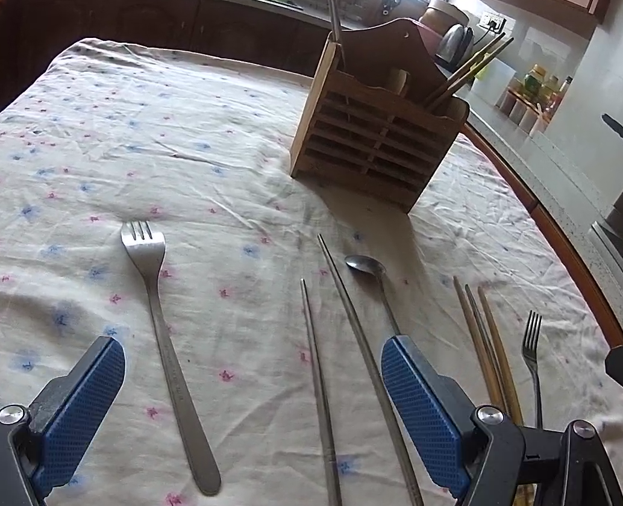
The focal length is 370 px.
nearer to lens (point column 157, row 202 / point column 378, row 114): point column 157, row 202
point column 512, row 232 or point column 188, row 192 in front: point column 188, row 192
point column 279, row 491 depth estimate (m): 0.159
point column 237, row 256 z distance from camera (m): 0.259
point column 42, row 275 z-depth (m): 0.182
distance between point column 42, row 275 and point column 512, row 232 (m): 0.566
